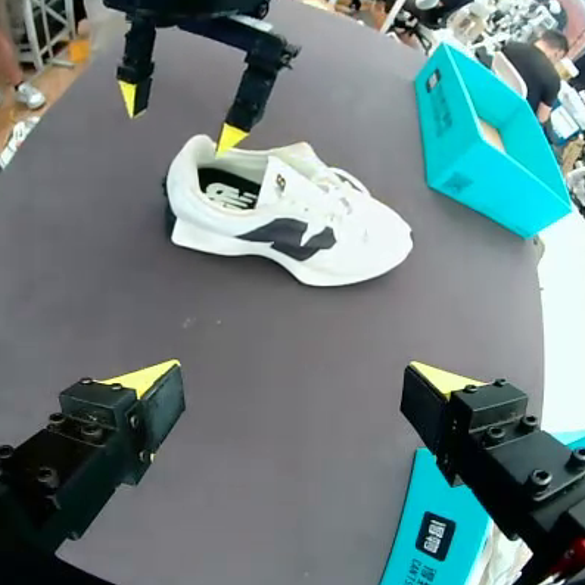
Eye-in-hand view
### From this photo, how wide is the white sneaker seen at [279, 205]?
12.6cm

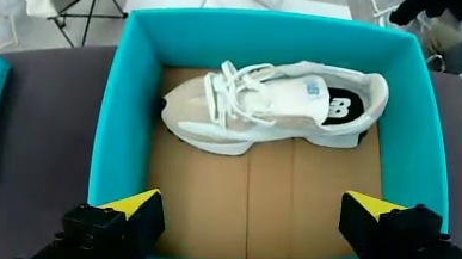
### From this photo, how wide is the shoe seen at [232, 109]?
8.7cm

